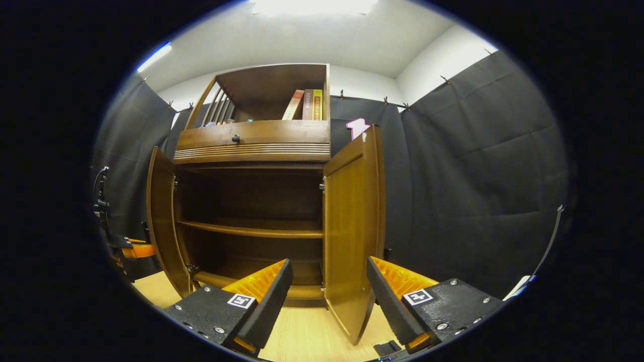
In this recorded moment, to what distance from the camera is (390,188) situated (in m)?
1.04

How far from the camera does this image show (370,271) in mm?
124

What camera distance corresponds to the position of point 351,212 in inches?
10.22

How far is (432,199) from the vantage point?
2.852ft

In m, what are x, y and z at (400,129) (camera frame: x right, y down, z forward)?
(0.621, -0.509, 1.124)

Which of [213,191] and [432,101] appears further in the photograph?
[432,101]

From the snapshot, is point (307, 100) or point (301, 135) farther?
point (307, 100)

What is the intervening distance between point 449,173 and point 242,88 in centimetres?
137.0

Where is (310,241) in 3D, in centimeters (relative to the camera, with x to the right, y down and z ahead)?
(-7.0, 34.1, 80.3)

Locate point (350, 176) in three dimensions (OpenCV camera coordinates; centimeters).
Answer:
(4.5, -1.7, 27.1)

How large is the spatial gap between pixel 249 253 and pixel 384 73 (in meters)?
3.15

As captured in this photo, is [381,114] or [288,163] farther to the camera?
[381,114]

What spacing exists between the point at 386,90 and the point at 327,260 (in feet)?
8.36

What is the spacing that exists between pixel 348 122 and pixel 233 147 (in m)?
0.90

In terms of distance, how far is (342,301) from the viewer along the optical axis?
0.877 feet

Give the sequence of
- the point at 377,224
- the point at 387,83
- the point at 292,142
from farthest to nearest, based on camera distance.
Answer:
1. the point at 387,83
2. the point at 292,142
3. the point at 377,224

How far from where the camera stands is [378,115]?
1139 mm

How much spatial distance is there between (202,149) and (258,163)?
9.14 inches

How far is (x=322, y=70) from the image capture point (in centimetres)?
62.3

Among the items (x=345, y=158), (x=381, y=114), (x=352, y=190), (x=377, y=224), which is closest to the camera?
(x=377, y=224)

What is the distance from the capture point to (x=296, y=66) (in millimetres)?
589

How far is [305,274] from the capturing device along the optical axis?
633mm

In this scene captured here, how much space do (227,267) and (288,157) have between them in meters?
0.67
